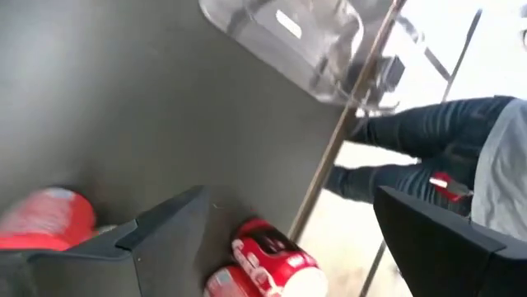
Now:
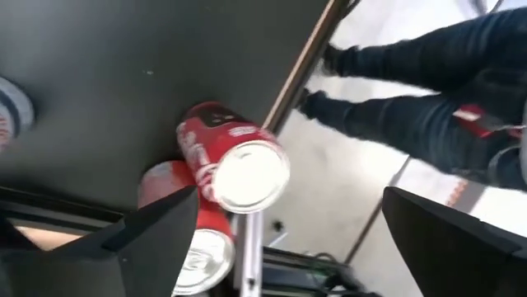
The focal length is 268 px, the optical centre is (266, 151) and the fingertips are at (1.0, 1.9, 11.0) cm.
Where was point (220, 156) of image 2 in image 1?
[285, 282]
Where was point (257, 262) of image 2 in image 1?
out of view
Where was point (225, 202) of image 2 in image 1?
out of view
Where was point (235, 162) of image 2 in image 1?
[294, 285]
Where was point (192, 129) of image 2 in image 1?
[252, 252]
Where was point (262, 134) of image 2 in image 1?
[308, 260]
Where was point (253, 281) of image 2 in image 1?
out of view
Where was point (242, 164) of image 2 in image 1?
[298, 285]
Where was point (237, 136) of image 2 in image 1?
[293, 265]
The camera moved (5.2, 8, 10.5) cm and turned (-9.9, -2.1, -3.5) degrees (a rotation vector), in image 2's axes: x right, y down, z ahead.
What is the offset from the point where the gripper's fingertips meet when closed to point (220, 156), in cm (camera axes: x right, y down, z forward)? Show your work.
In image 1: (285, 282)
Lens distortion: small
Without the rotation = (285, 282) rotated by (9.9, 2.1, 3.5) degrees = (287, 230)
Disparity in y = 230 − 156 = 74 px
Pixels from centre = 230 − 151 = 79 px
Depth = (focal length × move down − pixels from centre × move ahead) / disparity = (268 × 8 − 79 × 10.5) / 74 = (2144 − 829.5) / 74 = 1314.5 / 74 = 17.8 cm
Right of the camera = (x − centre x) × depth / focal length = (220 − 266) × 17.8 / 268 = -3.1 cm
Down from the camera = (y − centre y) × depth / focal length = (156 − 151) × 17.8 / 268 = 0.3 cm
Offset = (right, down, depth) − fingertips = (-3.1, 0.3, 17.8) − (1.0, 1.9, 11.0) = (-4.1, -1.6, 6.8) cm
If I closed now, would that point be between the fingertips? no
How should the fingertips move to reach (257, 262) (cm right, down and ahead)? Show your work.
In image 1: out of view, so can't triangulate
Depth ≈ 26.7 cm
Right of the camera = (x − centre x) × depth / focal length = (257 − 266) × 26.7 / 268 = -0.9 cm
Down from the camera = (y − centre y) × depth / focal length = (262 − 151) × 26.7 / 268 = 11.1 cm
Offset = (right, down, depth) − fingertips = (-0.9, 11.1, 26.7) − (1.0, 1.9, 11.0) = (-1.9, 9.2, 15.7) cm
If I closed now, would that point be between the fingertips? no
